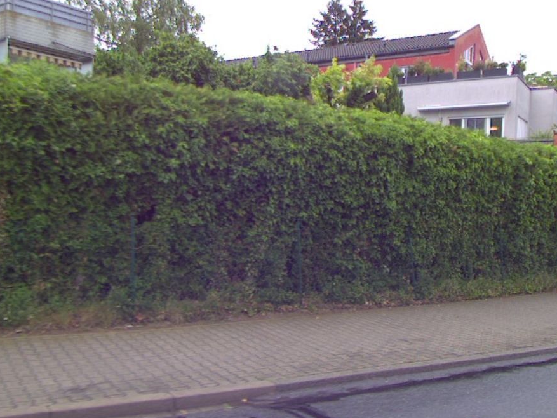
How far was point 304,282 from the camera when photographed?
10021 mm

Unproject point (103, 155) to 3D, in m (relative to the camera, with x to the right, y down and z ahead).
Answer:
(-2.19, -0.63, 7.79)

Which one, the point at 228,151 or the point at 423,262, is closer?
the point at 228,151

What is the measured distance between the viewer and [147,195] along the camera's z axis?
27.7 feet

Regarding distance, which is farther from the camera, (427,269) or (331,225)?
(427,269)

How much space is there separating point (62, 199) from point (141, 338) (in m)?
2.07

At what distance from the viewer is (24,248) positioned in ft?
24.8

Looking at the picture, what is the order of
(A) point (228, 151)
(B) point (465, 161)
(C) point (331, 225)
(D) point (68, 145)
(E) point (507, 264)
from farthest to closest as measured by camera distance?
(E) point (507, 264)
(B) point (465, 161)
(C) point (331, 225)
(A) point (228, 151)
(D) point (68, 145)

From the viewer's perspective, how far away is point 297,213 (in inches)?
383

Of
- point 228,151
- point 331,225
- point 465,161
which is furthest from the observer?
point 465,161

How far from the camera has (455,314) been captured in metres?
9.86

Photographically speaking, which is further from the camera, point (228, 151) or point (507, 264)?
point (507, 264)

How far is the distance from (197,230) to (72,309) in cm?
204

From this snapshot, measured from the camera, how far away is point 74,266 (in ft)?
26.0

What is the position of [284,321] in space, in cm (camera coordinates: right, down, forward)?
(8, 148, 856)

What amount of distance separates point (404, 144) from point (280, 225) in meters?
2.73

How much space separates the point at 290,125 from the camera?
9267 millimetres

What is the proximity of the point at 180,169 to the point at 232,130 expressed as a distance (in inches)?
37.2

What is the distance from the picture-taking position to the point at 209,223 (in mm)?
8936

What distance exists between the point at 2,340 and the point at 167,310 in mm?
2121

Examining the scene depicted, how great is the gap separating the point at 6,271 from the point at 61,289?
0.71 m

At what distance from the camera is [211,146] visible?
865 centimetres

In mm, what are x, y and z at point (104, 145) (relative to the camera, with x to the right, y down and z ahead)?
(-2168, -757, 7764)
